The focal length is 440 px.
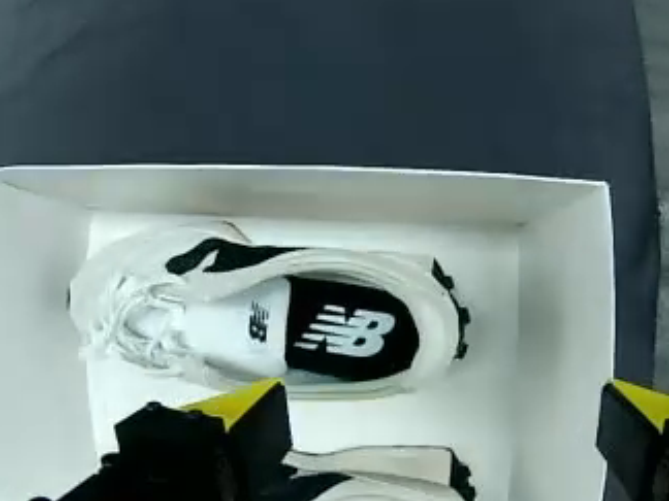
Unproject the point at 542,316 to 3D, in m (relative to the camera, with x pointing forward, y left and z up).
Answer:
(0.234, -0.120, -0.041)

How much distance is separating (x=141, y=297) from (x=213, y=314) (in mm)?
53

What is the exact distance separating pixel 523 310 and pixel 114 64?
430 mm

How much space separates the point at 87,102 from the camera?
37.3 centimetres

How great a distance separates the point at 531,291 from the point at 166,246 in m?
0.24

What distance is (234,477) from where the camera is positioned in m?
0.08

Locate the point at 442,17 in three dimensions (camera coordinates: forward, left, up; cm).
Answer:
(31.7, -8.2, 19.4)

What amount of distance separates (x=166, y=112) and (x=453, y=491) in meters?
0.37

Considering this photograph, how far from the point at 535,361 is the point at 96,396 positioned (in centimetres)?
36.6

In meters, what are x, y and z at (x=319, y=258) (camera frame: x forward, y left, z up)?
(0.232, 0.008, -0.004)

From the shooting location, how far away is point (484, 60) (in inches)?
12.14

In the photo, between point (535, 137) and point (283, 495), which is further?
point (535, 137)

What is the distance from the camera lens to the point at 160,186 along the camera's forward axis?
0.23 metres

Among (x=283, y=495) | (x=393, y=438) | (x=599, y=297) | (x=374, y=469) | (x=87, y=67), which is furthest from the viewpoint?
(x=87, y=67)

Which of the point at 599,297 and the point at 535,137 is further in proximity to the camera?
the point at 535,137

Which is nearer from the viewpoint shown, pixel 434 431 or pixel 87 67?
pixel 434 431

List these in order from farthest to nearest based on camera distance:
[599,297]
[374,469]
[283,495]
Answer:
[374,469], [283,495], [599,297]

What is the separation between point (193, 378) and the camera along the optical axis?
0.25 meters

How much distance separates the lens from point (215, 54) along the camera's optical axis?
350 millimetres

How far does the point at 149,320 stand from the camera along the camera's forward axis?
253 mm

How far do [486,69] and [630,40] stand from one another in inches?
5.76

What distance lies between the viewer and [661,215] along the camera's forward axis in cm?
27.1

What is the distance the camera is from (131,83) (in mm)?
364
